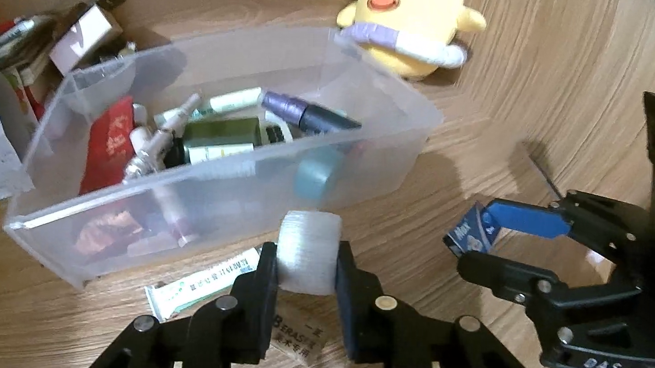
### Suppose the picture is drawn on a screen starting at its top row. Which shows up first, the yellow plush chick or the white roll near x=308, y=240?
The yellow plush chick.

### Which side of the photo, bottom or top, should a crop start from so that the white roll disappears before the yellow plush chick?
Bottom.

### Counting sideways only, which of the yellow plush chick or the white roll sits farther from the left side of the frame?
The yellow plush chick.

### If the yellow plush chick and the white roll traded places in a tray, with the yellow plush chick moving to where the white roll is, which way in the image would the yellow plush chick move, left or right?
Left.

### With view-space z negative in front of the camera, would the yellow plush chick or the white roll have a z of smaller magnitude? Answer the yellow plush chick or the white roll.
The white roll.

